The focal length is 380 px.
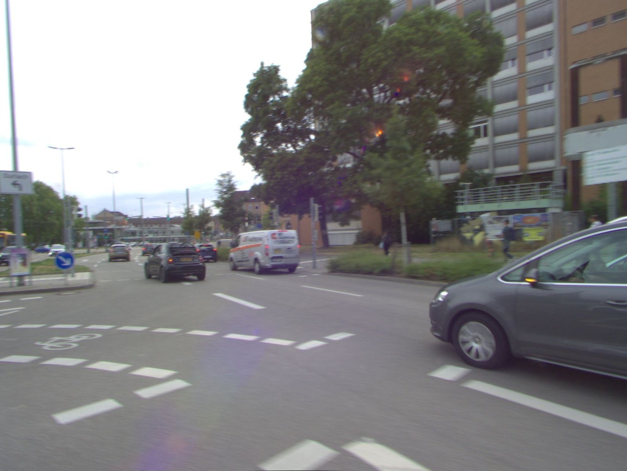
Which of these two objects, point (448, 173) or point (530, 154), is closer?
point (530, 154)

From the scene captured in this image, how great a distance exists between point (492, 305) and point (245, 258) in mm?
15277

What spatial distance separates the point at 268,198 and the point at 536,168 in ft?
104

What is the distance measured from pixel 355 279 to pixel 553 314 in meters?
11.0

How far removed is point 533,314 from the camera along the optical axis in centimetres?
411

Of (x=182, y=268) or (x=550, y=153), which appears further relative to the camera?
(x=550, y=153)

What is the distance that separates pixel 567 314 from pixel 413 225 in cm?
3388

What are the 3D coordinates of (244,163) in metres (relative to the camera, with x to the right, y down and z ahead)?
(-6.49, -6.48, 35.80)

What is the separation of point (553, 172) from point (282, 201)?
31.2 meters

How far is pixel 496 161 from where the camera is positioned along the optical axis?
48.0m

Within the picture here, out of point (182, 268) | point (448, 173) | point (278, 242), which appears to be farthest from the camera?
point (448, 173)

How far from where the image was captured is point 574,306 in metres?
3.86

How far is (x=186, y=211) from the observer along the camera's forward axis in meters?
62.1

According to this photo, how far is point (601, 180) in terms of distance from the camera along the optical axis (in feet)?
30.4

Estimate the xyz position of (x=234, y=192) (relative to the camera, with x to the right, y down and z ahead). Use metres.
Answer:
(-6.17, -3.16, 29.63)

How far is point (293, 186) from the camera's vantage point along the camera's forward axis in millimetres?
28771

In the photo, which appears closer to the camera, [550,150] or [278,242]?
[278,242]

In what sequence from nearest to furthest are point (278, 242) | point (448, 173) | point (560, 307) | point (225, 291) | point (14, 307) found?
point (560, 307), point (14, 307), point (225, 291), point (278, 242), point (448, 173)

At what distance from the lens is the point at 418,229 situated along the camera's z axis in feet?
127

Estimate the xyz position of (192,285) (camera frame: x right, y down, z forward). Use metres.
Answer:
(-4.29, 1.71, 13.37)

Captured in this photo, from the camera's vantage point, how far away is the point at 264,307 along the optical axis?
28.8 feet

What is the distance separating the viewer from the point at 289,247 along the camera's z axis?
1736 centimetres

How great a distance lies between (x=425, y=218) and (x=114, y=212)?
5452cm
